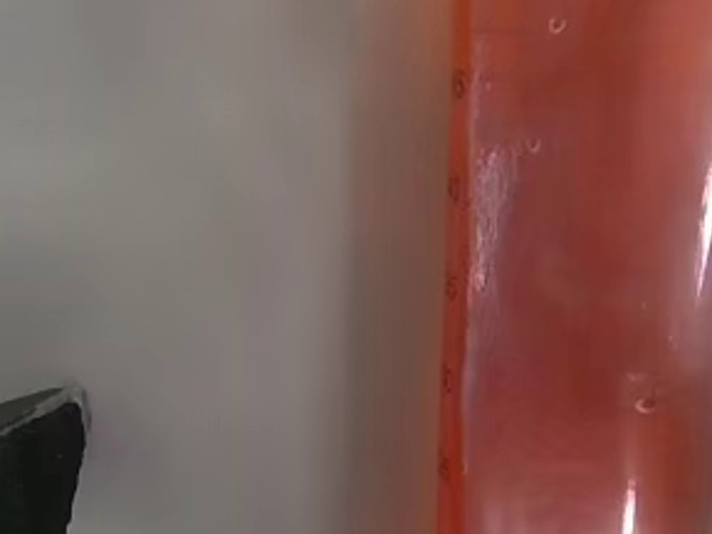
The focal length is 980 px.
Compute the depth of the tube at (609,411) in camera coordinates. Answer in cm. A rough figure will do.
9 cm
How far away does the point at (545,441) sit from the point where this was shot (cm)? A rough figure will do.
9 cm
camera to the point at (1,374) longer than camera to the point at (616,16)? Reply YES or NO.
YES
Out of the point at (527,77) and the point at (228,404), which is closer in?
the point at (527,77)
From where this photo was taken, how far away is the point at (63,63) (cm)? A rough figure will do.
10 cm
